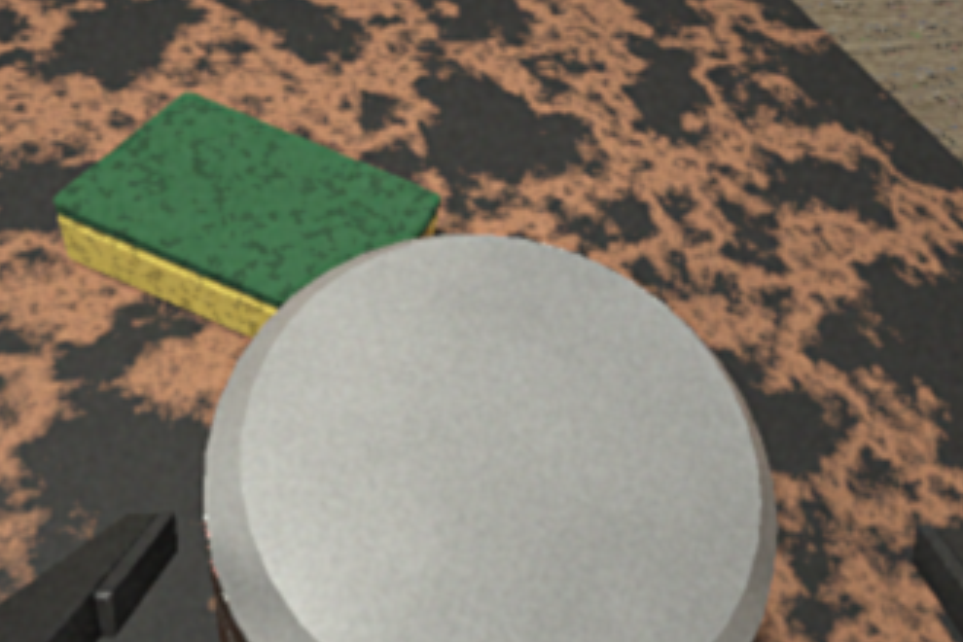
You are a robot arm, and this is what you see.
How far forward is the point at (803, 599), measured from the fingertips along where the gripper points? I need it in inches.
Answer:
4.1 inches.
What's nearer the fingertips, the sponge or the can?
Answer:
The can.
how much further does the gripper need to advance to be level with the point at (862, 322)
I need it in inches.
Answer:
7.6 inches.
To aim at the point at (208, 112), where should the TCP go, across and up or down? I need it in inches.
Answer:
4.2 inches to the left and 1.3 inches up.
